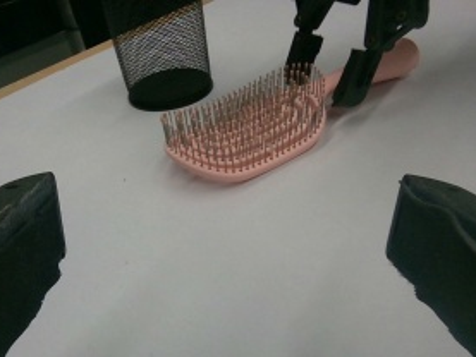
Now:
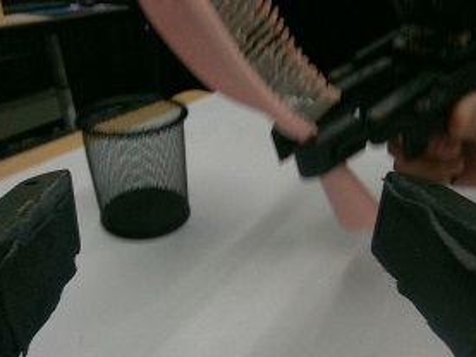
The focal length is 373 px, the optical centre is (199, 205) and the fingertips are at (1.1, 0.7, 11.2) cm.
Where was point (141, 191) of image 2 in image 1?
[166, 72]
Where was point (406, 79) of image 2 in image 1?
out of view
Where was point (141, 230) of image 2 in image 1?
[166, 102]
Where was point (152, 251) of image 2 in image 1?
[175, 120]
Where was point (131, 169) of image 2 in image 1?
[155, 56]
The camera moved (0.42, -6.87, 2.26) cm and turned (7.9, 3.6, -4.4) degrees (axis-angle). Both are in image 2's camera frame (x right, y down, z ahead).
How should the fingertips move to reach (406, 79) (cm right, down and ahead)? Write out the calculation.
Match in image 1: out of view, so can't triangulate
Depth ≈ 22.5 cm
Right of the camera = (x - centre x) * depth / focal length = (406 - 199) * 22.5 / 373 = 12.5 cm
Down from the camera = (y - centre y) * depth / focal length = (79 - 205) * 22.5 / 373 = -7.6 cm
From the fingertips = (right, down, depth) - fingertips = (12.5, -7.6, 22.5) - (1.1, 0.7, 11.2) = (11.4, -8.3, 11.3) cm
If I closed now, would that point be between the fingertips? no
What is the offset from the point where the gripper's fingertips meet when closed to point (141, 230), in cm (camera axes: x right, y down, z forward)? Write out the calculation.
Match in image 1: (166, 102)
Lens distortion: small
Without the rotation = (166, 102) rotated by (-7.9, -3.6, 4.4) degrees = (149, 152)
Shift in y = 152 - 230 = -78 px
Pixels from centre = 152 - 205 = -53 px
Depth = (focal length * move down - pixels from centre * move ahead) / shift = (373 * (-6.87) - (-53) * 2.26) / (-78) = (-2562.51 - (-119.78)) / (-78) = -2442.73 / (-78) = 31.3 cm
Right of the camera = (x - centre x) * depth / focal length = (141 - 199) * 31.3 / 373 = -4.9 cm
Down from the camera = (y - centre y) * depth / focal length = (230 - 205) * 31.3 / 373 = 2.1 cm
From the fingertips = (right, down, depth) - fingertips = (-4.9, 2.1, 31.3) - (1.1, 0.7, 11.2) = (-6.0, 1.4, 20.1) cm
If I closed now, would that point be between the fingertips? no
